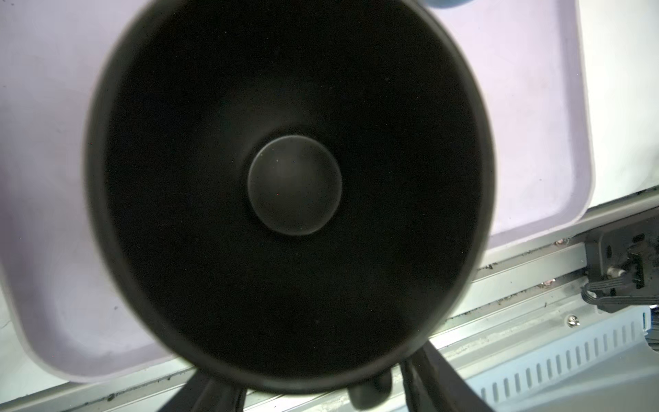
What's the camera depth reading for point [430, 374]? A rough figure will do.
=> around 0.07 meters
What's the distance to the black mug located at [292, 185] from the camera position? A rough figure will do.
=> around 0.14 meters
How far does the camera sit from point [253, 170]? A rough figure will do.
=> around 0.13 meters
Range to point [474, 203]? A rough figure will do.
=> around 0.06 meters
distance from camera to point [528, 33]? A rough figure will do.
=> around 0.18 meters
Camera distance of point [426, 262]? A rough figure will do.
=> around 0.07 meters
